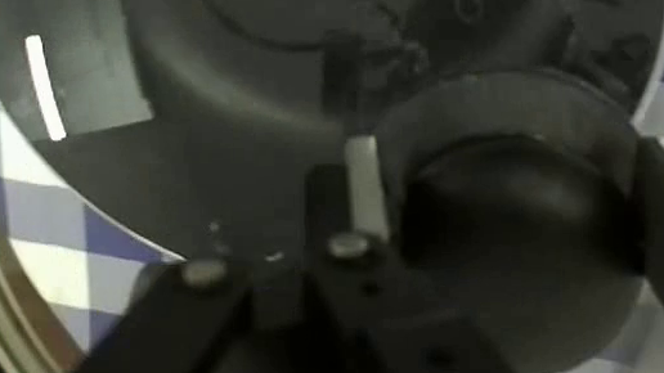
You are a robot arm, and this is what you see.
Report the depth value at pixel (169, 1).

About 8.0 inches

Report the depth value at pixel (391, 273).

About 4.8 inches

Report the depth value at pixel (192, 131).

About 8.3 inches

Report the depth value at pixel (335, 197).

About 5.8 inches

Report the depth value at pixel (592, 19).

About 7.8 inches

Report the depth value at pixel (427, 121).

About 6.6 inches

